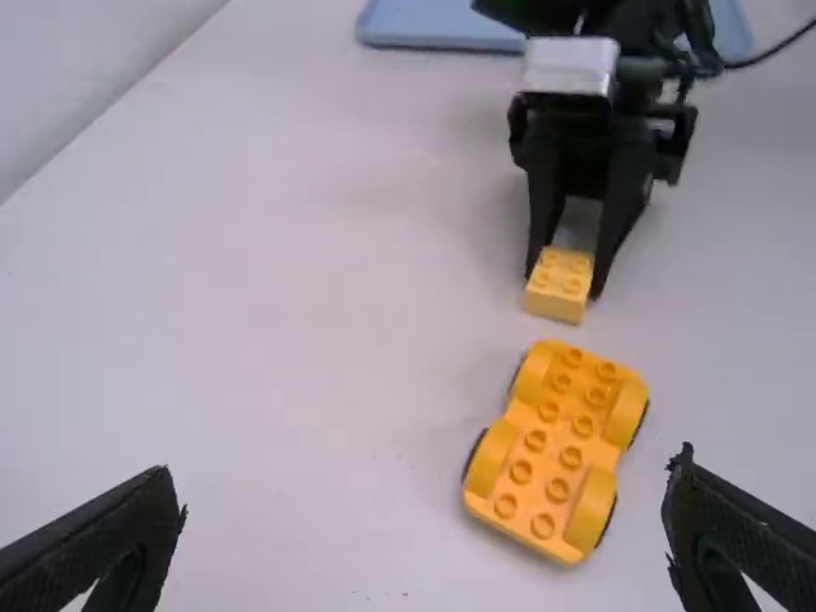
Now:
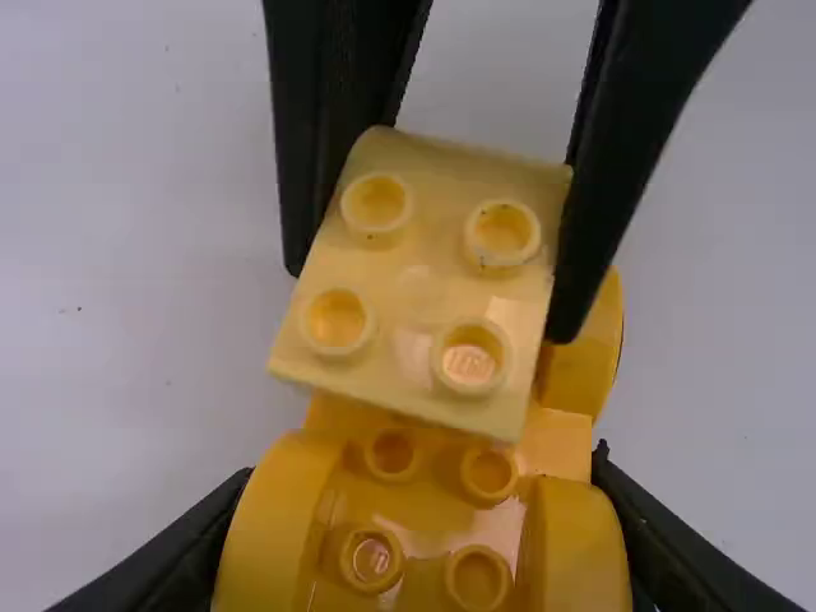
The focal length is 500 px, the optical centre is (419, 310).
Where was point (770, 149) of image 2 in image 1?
[716, 256]
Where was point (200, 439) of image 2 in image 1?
[437, 371]
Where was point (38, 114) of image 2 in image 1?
[342, 228]
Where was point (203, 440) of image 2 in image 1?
[438, 371]
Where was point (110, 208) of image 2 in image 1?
[383, 274]
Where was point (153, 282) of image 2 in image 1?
[408, 308]
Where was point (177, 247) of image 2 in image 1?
[416, 294]
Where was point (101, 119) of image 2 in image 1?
[371, 231]
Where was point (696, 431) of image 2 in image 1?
[649, 384]
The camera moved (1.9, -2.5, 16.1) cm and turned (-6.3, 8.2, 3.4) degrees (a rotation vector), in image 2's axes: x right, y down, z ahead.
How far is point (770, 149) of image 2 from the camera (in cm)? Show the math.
Same point in image 1: (716, 256)
Lens distortion: small
Corrected for the turn = (716, 256) rotated by (6.3, -8.2, -3.4) degrees = (626, 191)
Parallax in x = 626 - 770 = -144 px
Pixels from centre = 626 - 419 = 207 px
Depth = (focal length × move right - pixels from centre × move ahead) / parallax = (500 × 1.9 - 207 × 16.1) / (-144) = (950 - 3332.7) / (-144) = -2382.7 / (-144) = 16.5 cm
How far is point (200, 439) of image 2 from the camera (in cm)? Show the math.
Same point in image 1: (437, 371)
Lens distortion: small
Corrected for the turn = (437, 371) rotated by (6.3, -8.2, -3.4) degrees = (367, 317)
Parallax in x = 367 - 200 = 167 px
Pixels from centre = 367 - 419 = -52 px
Depth = (focal length × move right - pixels from centre × move ahead) / parallax = (500 × 1.9 - (-52) × 16.1) / 167 = (950 - (-837.2)) / 167 = 1787.2 / 167 = 10.7 cm
